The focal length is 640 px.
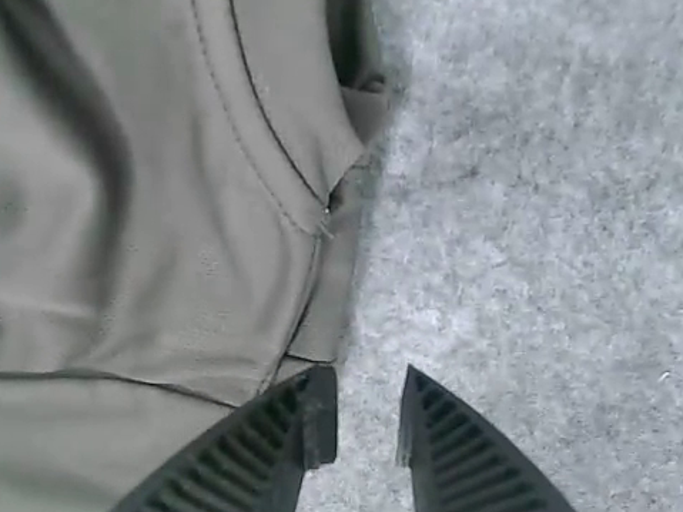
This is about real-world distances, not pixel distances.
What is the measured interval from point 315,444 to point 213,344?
2.84 inches

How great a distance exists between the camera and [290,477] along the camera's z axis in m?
0.107

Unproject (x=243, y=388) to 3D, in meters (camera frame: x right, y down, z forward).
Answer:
(-0.029, 0.039, 0.188)

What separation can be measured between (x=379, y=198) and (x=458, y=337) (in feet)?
0.149

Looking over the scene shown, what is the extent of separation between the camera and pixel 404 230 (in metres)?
0.170

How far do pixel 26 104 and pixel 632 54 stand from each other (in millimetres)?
146

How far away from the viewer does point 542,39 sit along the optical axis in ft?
0.505

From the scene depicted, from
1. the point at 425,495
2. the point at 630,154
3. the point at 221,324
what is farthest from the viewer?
the point at 221,324

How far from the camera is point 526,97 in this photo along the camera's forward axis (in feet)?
0.519

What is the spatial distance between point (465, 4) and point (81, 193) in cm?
10.6

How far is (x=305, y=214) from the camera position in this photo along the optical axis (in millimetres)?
170

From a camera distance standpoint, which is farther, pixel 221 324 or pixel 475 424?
pixel 221 324

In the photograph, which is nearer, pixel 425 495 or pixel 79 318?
pixel 425 495

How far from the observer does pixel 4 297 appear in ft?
0.586

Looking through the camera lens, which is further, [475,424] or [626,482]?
[626,482]

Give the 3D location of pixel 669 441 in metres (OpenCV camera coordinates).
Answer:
(0.098, 0.056, 0.186)

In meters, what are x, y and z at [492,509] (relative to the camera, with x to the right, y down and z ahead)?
(0.021, 0.036, 0.089)

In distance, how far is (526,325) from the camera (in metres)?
0.176

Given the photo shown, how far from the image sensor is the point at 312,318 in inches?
7.07

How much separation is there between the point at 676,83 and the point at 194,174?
123mm

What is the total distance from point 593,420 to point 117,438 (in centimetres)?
14.2

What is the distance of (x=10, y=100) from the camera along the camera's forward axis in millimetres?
160

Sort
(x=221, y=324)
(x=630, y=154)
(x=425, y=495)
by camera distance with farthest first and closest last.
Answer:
(x=221, y=324)
(x=630, y=154)
(x=425, y=495)
